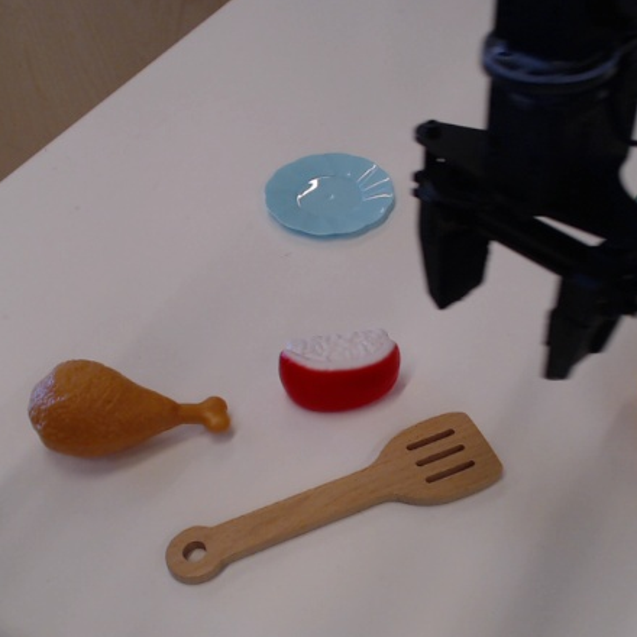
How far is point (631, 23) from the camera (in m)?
0.24
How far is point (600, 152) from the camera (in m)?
0.28
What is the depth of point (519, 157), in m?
0.28
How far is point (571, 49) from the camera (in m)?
0.24
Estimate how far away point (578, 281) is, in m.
0.28
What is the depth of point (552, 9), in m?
0.24
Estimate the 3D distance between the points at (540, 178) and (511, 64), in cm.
3.8
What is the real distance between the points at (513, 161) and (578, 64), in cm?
3.9
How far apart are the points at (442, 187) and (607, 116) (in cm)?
6.2
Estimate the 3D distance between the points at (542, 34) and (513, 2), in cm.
1.2
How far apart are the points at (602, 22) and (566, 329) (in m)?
0.10
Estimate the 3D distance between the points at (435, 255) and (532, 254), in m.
0.04
